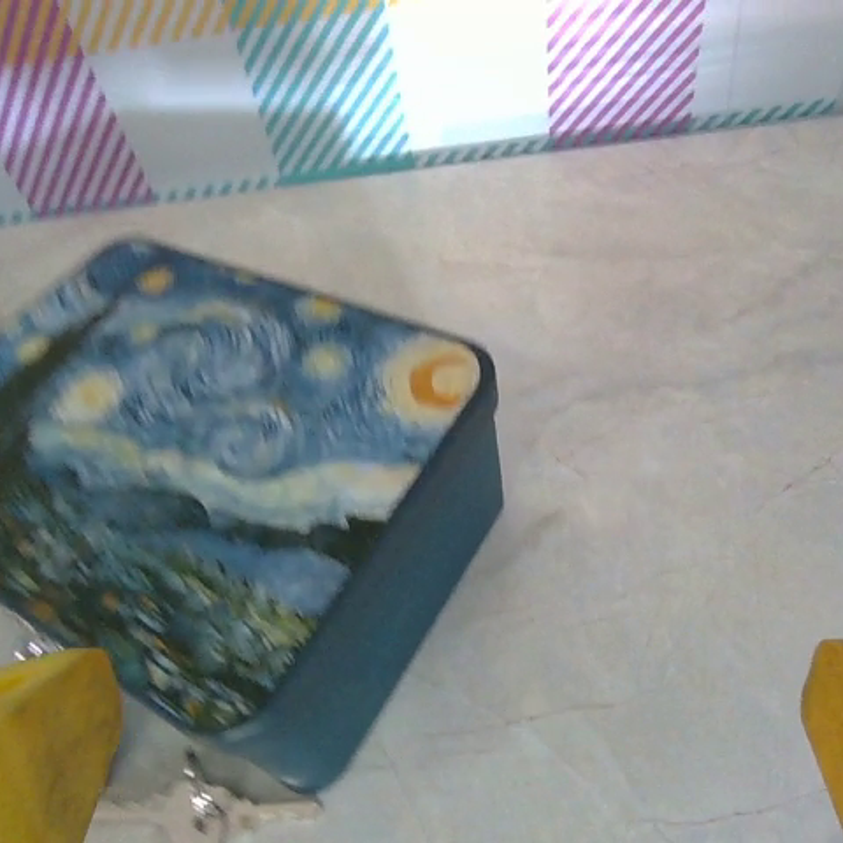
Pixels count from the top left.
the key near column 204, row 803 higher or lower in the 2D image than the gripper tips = lower
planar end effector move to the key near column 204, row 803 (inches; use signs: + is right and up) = [-3.0, -4.9]
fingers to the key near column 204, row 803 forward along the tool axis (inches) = 2.7
